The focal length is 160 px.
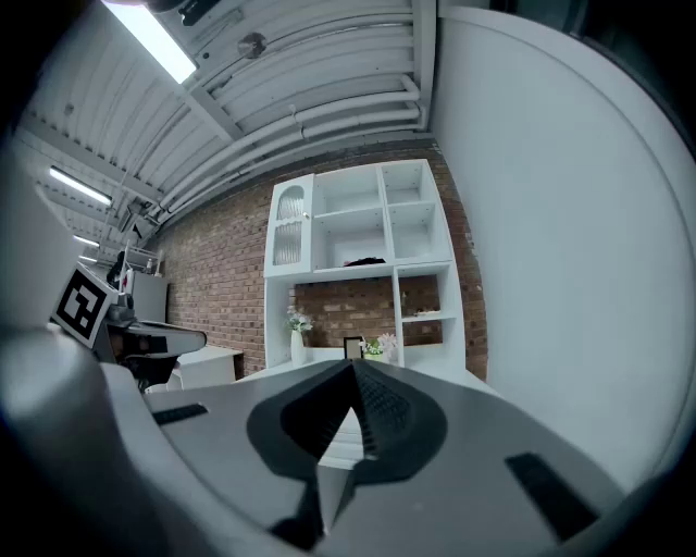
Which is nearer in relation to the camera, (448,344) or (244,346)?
(448,344)

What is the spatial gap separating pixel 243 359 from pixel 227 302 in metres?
0.516

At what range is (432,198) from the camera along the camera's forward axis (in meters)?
0.789

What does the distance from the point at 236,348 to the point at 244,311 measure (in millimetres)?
337

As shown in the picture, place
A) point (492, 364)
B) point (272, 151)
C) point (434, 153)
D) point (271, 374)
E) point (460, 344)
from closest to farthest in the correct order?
point (460, 344)
point (271, 374)
point (492, 364)
point (434, 153)
point (272, 151)

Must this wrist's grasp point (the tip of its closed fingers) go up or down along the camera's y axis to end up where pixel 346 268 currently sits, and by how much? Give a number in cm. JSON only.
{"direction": "up", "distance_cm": 10.8}

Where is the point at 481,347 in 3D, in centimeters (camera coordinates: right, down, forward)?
(81.8, 43.0, 84.1)

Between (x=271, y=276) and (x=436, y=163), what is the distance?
150.5 centimetres

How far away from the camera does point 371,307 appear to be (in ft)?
3.351

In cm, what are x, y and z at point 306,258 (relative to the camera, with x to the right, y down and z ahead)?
(-23.2, -10.8, 80.9)

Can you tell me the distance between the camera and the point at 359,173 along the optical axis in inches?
35.41

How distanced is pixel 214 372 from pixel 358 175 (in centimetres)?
166.7

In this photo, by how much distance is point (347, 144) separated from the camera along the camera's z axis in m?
1.277

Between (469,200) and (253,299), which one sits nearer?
(469,200)

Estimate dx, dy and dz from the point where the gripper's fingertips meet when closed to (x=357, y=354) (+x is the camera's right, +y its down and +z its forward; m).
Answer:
(0.036, 0.372, 0.785)

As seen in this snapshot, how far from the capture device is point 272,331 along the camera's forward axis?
851 mm

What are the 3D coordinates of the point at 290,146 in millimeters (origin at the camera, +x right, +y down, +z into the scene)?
(-573, -1251, 1238)

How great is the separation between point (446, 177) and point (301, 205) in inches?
43.98

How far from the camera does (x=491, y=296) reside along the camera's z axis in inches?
32.06

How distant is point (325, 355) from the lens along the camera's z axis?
94.6cm

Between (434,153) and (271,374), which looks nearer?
(271,374)

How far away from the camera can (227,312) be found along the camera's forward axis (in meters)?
1.248

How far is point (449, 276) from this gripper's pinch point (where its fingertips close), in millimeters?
762

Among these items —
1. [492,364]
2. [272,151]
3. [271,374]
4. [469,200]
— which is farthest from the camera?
[272,151]

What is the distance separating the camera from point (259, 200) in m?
1.381

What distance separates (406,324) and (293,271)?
2.373 feet

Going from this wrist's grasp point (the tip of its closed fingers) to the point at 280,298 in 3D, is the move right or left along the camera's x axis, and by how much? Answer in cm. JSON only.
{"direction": "left", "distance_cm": 43.2}
